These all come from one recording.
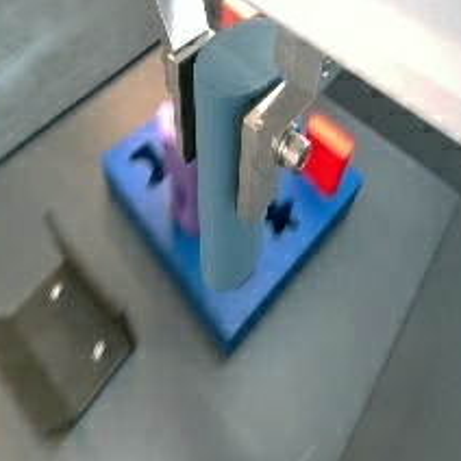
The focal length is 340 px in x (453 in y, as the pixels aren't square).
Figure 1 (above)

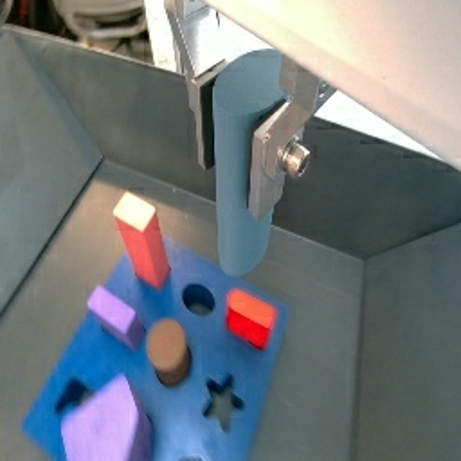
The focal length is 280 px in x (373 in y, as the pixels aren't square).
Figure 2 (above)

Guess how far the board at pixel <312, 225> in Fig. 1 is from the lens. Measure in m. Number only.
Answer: 0.385
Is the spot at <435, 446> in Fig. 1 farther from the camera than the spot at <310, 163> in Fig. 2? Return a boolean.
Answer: False
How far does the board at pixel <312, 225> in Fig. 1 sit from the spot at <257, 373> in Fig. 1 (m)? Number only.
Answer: 0.135
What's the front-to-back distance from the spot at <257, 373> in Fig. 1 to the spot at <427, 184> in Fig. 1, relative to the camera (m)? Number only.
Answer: 0.137
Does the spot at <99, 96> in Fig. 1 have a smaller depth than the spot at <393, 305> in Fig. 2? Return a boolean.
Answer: False
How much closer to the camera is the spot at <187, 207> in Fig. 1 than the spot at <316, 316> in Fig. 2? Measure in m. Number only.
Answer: 0.070
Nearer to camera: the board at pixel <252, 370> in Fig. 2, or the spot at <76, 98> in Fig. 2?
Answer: board at pixel <252, 370> in Fig. 2
